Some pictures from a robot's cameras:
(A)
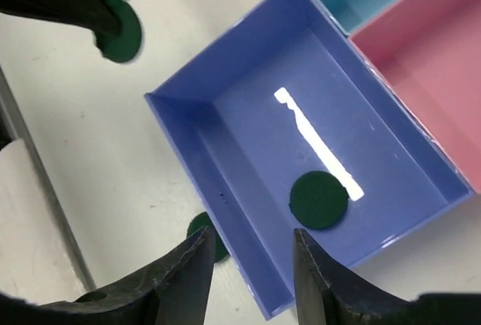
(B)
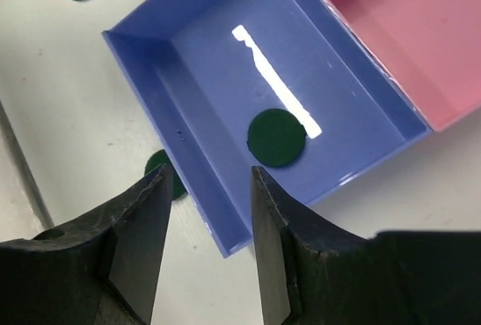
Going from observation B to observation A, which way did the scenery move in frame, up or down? down
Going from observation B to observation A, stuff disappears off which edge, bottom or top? bottom
